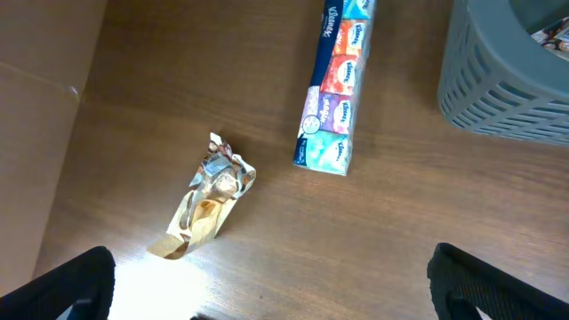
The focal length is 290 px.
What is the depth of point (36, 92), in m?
0.508
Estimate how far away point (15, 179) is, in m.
0.507
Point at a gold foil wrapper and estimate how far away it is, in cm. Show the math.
Location: (224, 178)
Endpoints: (177, 258), (234, 154)
Size in the image = sqrt((234 - 177)^2 + (258 - 154)^2) = 119 px
Physical size: about 18.2 cm
Distance from the camera = focal length * physical size / size in the image = 290 * 18.2 / 119 = 44.4 cm
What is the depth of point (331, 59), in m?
0.399
